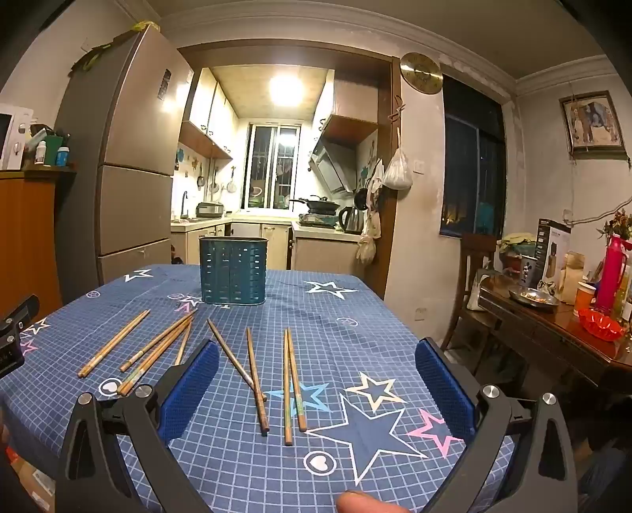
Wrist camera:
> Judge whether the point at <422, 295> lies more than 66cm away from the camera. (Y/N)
Y
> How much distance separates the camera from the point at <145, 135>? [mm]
Its depth is about 768mm.
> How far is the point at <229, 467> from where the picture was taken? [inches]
About 5.7in from the camera.
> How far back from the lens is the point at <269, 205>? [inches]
The point at <269, 205> sits about 138.2in away.
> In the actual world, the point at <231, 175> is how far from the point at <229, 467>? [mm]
Approximately 3595mm.
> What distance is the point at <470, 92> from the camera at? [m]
Roughly 1.356m from the viewpoint.
